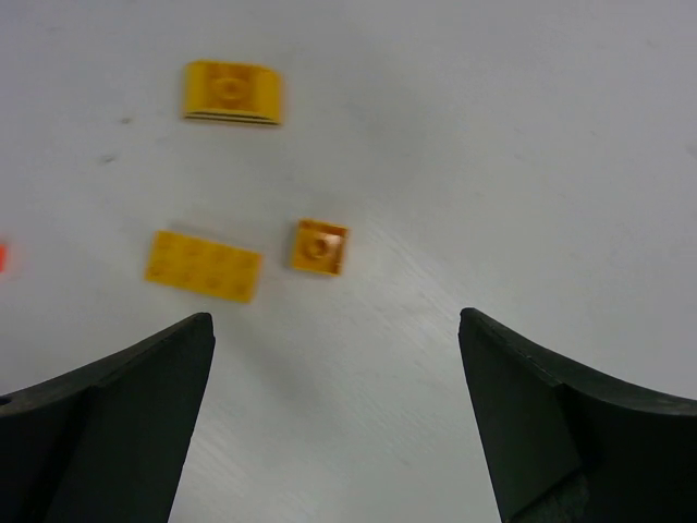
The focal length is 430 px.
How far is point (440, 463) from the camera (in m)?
0.29
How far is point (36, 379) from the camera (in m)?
0.26
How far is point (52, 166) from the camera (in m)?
0.26
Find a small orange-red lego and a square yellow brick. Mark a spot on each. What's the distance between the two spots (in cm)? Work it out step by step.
Small orange-red lego: at (320, 242), depth ~ 26.9 cm
Square yellow brick: at (237, 93), depth ~ 26.5 cm
Gap in the image plane ~ 10.5 cm
Depth gap = 26.9 - 26.5 = 0.4 cm
Distance = sqrt(gap in the image plane**2 + depth gap**2) = sqrt(10.5**2 + 0.4**2) = 10.5 cm
